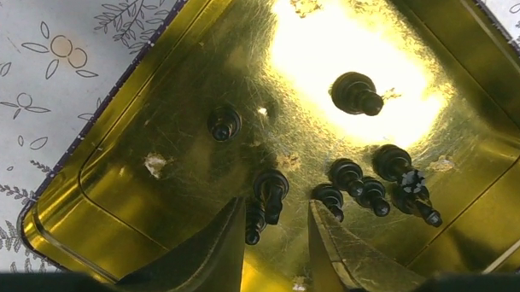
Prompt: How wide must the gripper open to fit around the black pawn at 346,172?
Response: 0.015 meters

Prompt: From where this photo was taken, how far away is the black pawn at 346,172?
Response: 0.182 meters

